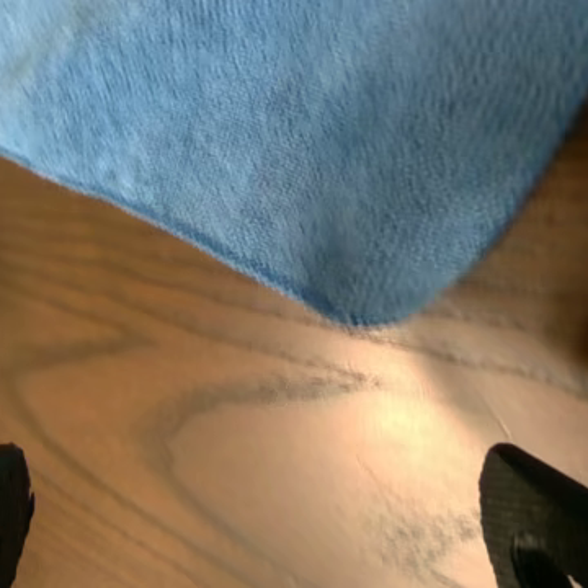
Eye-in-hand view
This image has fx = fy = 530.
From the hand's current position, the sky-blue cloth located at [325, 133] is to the right.
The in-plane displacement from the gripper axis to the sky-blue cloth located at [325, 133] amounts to 19 millimetres right and 52 millimetres up.
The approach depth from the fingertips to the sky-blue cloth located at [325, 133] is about 64 millimetres.
